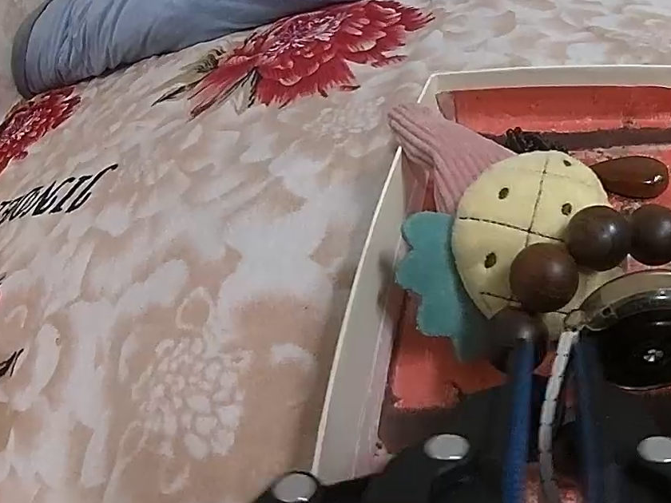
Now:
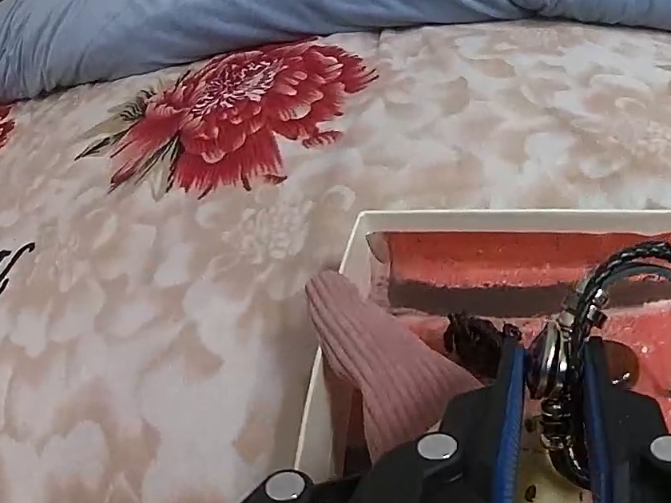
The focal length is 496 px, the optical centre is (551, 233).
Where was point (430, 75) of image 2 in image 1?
[481, 12]
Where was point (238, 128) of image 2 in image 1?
[311, 59]
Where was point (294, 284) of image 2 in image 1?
[370, 145]
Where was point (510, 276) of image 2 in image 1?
[557, 125]
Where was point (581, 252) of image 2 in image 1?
[616, 106]
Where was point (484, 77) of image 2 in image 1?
[529, 10]
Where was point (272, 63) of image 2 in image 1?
[336, 16]
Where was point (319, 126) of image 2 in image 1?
[385, 54]
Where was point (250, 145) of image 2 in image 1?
[324, 70]
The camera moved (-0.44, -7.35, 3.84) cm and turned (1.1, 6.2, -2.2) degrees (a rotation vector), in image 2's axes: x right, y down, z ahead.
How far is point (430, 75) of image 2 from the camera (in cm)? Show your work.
In image 1: (481, 12)
Lens distortion: too large to triangulate
Depth by eye ≈ 39.4 cm
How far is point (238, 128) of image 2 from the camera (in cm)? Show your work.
In image 1: (311, 59)
Lens distortion: too large to triangulate
Depth by eye ≈ 32.0 cm
